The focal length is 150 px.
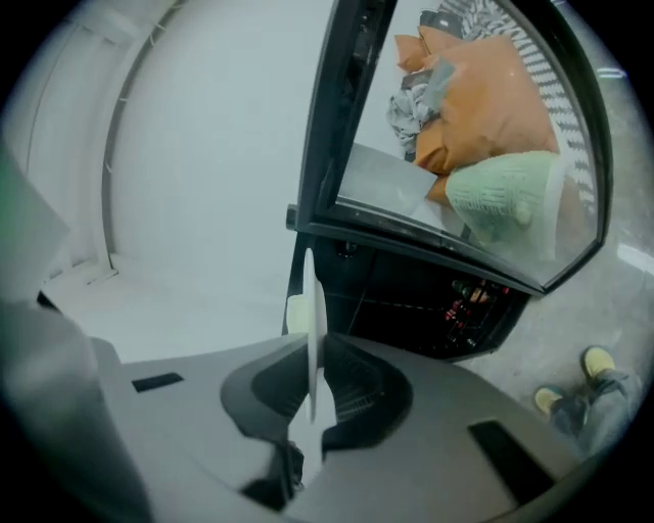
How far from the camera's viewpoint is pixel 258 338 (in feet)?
2.44

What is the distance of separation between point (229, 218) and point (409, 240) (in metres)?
0.79

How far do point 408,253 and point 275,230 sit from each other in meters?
0.64

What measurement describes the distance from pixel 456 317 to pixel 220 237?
118.8 centimetres

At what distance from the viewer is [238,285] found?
80.0 centimetres

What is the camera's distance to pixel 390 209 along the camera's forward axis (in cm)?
18.3

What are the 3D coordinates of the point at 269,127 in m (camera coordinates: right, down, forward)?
(-0.259, -0.589, 0.538)

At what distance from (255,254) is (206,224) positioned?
0.32 m

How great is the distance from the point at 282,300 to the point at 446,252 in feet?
2.66

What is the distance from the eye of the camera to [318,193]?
0.480ft

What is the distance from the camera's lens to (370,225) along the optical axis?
17.0cm

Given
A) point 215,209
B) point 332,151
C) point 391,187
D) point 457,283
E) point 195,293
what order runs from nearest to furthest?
1. point 332,151
2. point 391,187
3. point 457,283
4. point 215,209
5. point 195,293

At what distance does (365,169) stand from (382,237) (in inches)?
3.14

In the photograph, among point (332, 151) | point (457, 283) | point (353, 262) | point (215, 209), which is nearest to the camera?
point (332, 151)

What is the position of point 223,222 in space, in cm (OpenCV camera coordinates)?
(-52.4, -18.7, 67.9)

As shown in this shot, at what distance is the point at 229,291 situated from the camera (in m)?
0.81

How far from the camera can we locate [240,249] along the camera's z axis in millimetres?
733

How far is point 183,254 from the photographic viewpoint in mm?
725

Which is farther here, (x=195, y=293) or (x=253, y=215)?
(x=195, y=293)

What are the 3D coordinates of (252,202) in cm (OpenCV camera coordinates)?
(-34.9, -26.5, 65.8)

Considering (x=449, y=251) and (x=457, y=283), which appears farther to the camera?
(x=457, y=283)

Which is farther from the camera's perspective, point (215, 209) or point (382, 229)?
point (215, 209)

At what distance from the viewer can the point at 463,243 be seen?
189mm
